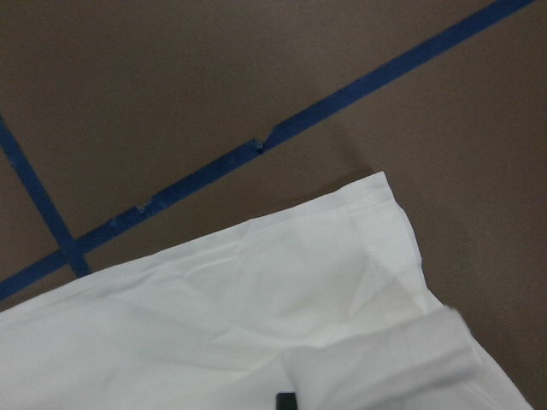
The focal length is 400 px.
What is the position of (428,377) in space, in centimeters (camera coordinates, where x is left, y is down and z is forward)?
(-7.2, 8.2, 18.5)

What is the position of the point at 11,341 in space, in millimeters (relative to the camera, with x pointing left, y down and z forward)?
(153, 80, 229)

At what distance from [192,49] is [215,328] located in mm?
153

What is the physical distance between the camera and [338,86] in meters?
0.21

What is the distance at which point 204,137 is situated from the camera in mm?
215

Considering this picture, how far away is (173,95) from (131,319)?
127mm

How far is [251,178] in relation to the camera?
0.707ft

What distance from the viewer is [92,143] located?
0.719 feet

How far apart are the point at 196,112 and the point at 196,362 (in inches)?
5.50

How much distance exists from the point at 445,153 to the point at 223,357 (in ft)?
0.54

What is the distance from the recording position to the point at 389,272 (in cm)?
21.1

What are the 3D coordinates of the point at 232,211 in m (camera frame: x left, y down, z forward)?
(0.023, 0.004, 0.217)

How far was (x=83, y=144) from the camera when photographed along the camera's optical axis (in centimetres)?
22.0

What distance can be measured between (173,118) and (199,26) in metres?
0.05

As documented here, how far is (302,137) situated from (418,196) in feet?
0.23

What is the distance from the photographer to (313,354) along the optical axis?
0.20 m

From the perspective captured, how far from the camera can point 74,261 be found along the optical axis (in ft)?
0.74

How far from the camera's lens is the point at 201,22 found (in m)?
0.21
